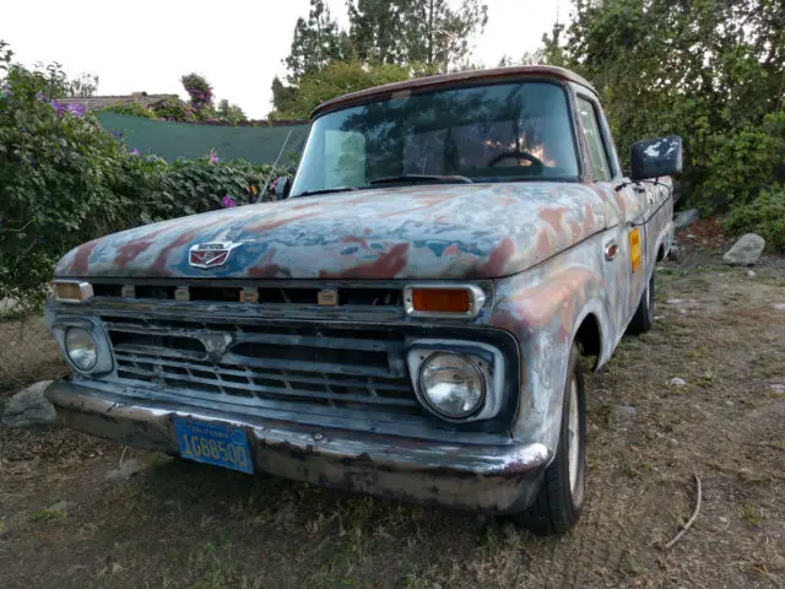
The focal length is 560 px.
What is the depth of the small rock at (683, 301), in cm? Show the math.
Edges: (666, 301), (696, 302)
Physical size: about 31.4 cm
Size in pixels = sqrt((696 - 666)^2 + (302 - 301)^2) = 30 px
Distance = focal length * physical size / size in pixels = 560 * 31.4 / 30 = 586.1 cm
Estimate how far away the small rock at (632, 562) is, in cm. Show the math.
Edges: (618, 562), (648, 562)
Physical size: about 10.6 cm
Size in pixels = 648 - 618 = 30 px
Distance = focal length * physical size / size in pixels = 560 * 10.6 / 30 = 197.9 cm
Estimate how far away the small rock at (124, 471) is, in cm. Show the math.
Edges: (108, 480), (141, 462)
Physical size: about 19.9 cm
Size in pixels = sqrt((141 - 108)^2 + (480 - 462)^2) = 38 px
Distance = focal length * physical size / size in pixels = 560 * 19.9 / 38 = 293.3 cm
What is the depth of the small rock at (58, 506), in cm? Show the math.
Edges: (47, 508), (70, 504)
Physical size: about 10.8 cm
Size in pixels = sqrt((70 - 47)^2 + (508 - 504)^2) = 23 px
Distance = focal length * physical size / size in pixels = 560 * 10.8 / 23 = 263.0 cm
